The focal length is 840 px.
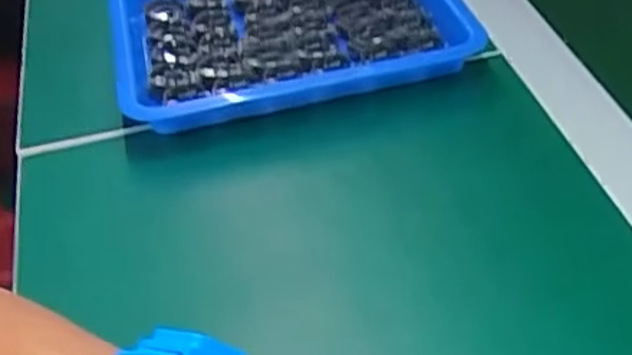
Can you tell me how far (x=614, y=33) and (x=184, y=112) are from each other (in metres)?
0.820

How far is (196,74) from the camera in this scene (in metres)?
0.515

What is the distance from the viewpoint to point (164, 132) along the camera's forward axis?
1.605ft

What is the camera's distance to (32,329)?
32.1 centimetres

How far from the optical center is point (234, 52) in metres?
0.536

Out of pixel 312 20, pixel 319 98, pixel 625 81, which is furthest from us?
pixel 625 81

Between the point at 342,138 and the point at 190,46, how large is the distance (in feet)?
0.434

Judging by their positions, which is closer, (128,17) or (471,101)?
(471,101)

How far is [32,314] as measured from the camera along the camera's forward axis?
1.111 ft

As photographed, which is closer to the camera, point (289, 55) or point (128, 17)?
point (289, 55)

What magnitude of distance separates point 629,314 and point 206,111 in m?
0.267

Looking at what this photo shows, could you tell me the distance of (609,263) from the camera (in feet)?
1.536

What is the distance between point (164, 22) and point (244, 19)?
0.055 m

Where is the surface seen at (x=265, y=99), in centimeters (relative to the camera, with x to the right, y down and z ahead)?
(-2.9, -4.5, 48.5)

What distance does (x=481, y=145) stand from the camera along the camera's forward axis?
0.477m

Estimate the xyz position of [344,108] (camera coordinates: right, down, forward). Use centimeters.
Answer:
(1.7, -4.1, 50.0)

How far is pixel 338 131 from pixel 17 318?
219 millimetres

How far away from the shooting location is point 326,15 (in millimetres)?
557

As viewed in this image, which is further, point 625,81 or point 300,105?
point 625,81

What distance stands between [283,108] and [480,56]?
125mm

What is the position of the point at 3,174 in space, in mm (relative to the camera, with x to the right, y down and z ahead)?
(-511, -5, 1383)

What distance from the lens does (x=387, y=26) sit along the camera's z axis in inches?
21.29

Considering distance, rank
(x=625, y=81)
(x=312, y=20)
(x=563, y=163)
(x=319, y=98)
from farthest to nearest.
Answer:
(x=625, y=81) → (x=312, y=20) → (x=319, y=98) → (x=563, y=163)
